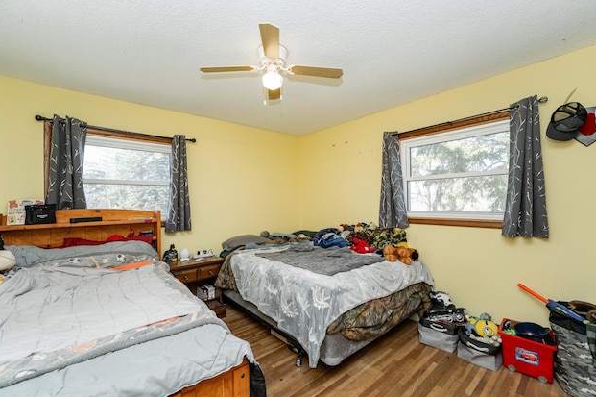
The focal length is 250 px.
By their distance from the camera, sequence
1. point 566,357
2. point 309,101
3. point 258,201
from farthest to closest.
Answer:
point 258,201, point 309,101, point 566,357

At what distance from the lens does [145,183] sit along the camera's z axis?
3.07 metres

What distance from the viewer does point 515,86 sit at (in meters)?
2.33

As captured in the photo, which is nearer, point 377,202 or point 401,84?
point 401,84

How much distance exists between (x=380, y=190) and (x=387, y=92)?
3.79 feet

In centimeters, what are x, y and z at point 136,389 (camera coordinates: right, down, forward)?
(-56, 66, 88)

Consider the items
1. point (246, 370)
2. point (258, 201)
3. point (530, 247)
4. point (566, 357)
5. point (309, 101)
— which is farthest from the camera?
point (258, 201)

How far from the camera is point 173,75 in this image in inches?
92.9

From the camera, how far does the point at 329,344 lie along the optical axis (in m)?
1.88

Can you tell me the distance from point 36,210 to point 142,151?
3.76ft

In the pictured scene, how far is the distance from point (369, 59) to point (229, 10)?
1.16m

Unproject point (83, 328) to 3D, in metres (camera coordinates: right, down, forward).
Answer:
(-1.00, 0.61, 1.18)

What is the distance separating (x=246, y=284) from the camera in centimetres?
264

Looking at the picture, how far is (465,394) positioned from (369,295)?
0.86 metres

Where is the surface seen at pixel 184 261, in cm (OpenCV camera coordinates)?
(-132, 73, 294)

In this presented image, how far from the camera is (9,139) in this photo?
2.36 metres

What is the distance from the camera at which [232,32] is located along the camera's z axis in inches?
68.9

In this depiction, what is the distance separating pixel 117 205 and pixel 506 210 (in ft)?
13.1

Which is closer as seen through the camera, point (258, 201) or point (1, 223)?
point (1, 223)

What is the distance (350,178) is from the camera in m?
3.72

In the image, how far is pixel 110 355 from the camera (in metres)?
1.00

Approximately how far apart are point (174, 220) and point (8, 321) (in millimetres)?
1902
